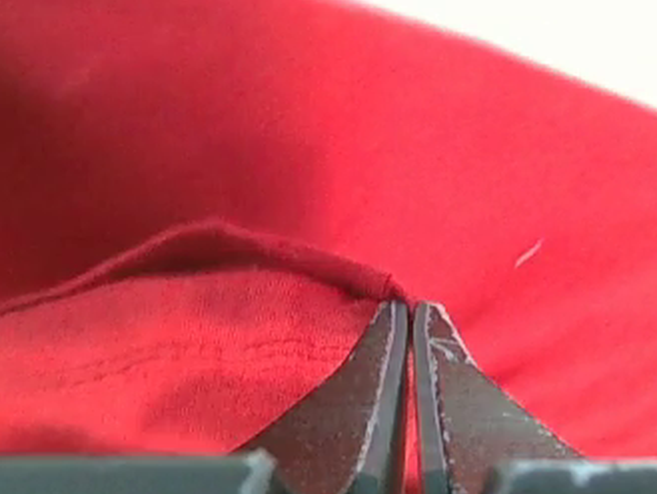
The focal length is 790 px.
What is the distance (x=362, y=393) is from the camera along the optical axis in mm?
97

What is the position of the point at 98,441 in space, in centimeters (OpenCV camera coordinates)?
(-5.4, 4.6, 19.0)

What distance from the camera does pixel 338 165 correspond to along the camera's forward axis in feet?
0.634

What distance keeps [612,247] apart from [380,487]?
19.3 cm

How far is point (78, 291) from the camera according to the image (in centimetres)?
18.2

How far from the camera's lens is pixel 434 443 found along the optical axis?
3.19 inches

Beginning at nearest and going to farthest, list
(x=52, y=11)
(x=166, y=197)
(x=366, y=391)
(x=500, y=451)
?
(x=500, y=451) < (x=366, y=391) < (x=52, y=11) < (x=166, y=197)

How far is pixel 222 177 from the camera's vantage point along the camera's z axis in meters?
0.183

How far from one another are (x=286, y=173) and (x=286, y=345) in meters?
0.044

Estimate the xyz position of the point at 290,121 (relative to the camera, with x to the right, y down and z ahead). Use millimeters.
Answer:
(-9, -29, 184)

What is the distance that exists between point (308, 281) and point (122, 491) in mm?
168

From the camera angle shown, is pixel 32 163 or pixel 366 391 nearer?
pixel 366 391

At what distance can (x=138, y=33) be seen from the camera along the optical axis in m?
0.163

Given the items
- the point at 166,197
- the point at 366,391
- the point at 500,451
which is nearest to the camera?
the point at 500,451

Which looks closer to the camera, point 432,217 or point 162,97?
point 162,97

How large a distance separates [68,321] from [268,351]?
0.154ft

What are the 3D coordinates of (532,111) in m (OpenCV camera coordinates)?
(0.056, -0.037, 0.210)

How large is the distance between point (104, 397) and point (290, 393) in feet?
0.148

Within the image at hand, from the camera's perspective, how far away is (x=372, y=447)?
0.263ft

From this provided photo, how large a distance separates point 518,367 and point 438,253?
0.056 meters

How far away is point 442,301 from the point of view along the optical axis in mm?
219

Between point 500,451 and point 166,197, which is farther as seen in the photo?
point 166,197

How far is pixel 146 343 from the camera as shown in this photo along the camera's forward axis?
0.188m
